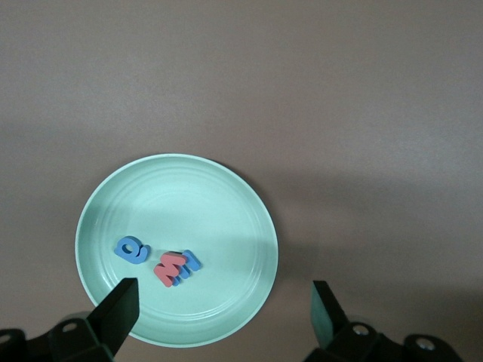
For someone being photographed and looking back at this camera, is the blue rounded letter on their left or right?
Right.
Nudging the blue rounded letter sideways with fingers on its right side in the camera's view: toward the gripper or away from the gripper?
Away from the gripper.
